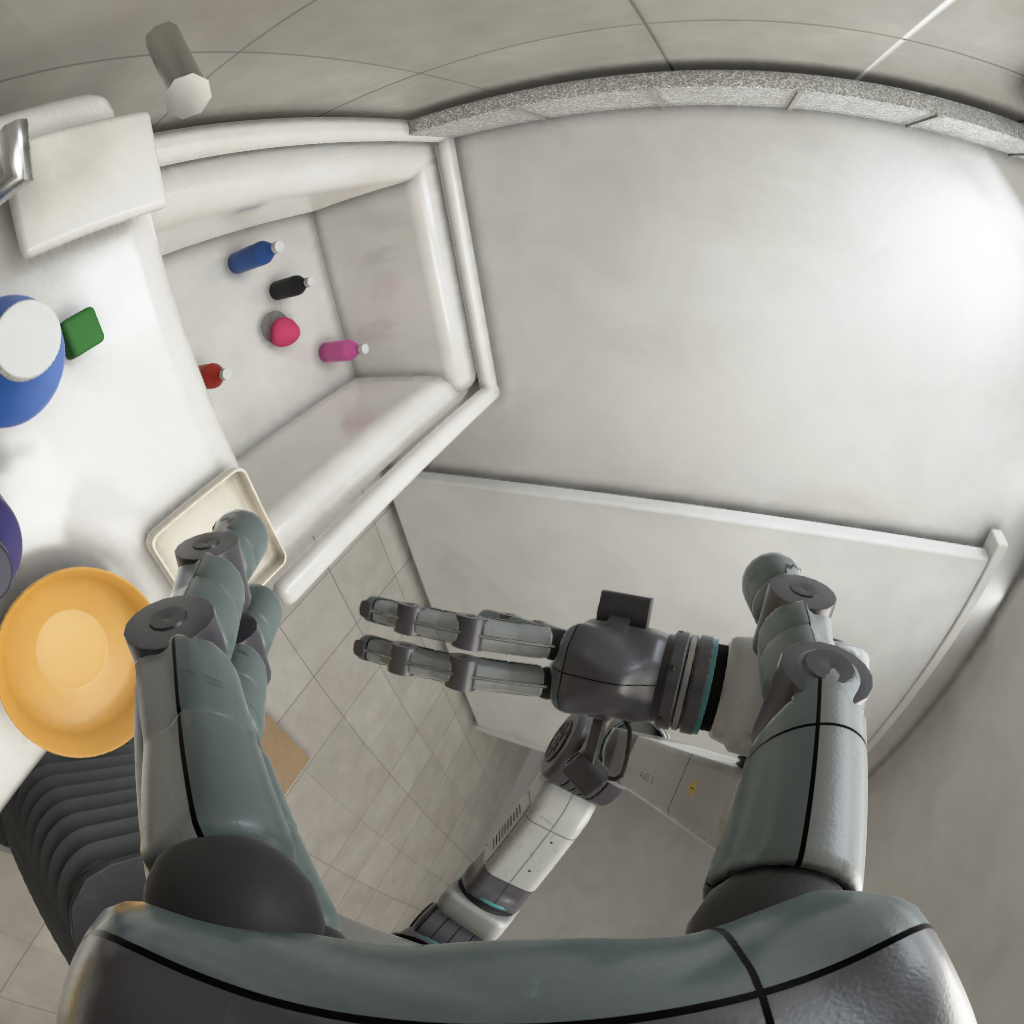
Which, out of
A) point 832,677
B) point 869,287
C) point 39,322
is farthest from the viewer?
point 869,287

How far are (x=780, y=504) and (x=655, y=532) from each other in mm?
414

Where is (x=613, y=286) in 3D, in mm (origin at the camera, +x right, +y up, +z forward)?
(271, 602, 1185)

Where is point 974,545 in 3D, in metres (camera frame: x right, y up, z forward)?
(1.498, -0.108, 1.068)

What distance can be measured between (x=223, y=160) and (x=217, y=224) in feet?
0.684

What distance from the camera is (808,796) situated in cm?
4.8

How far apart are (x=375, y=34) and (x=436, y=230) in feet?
2.604

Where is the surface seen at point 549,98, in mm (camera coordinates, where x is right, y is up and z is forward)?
(79, 869, 762)

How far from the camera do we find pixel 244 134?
0.556 meters

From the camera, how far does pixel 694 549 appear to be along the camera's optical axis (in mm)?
1482

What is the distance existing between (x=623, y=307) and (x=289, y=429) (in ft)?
3.279

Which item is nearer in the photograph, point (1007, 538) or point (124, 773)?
point (124, 773)

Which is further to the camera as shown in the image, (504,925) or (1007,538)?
(1007,538)

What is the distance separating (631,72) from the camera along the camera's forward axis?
711 mm

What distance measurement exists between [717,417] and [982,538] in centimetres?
102.1

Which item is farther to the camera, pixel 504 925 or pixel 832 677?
pixel 504 925

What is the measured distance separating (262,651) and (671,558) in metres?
1.556

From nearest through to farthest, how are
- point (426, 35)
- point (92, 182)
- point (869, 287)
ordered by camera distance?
1. point (92, 182)
2. point (426, 35)
3. point (869, 287)

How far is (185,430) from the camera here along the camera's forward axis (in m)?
0.394

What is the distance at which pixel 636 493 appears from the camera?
1.555m

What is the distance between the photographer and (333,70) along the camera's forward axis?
0.491m

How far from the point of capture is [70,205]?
203mm

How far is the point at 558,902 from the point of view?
3378 millimetres
